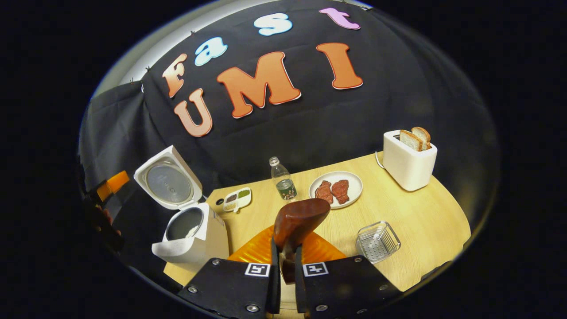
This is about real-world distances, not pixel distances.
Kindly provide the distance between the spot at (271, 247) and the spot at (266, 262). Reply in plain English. I'd say 0.021 m.
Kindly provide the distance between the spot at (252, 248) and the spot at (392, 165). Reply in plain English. I'd say 0.541 m.
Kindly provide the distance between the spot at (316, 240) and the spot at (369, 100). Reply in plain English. I'd say 0.730 m.
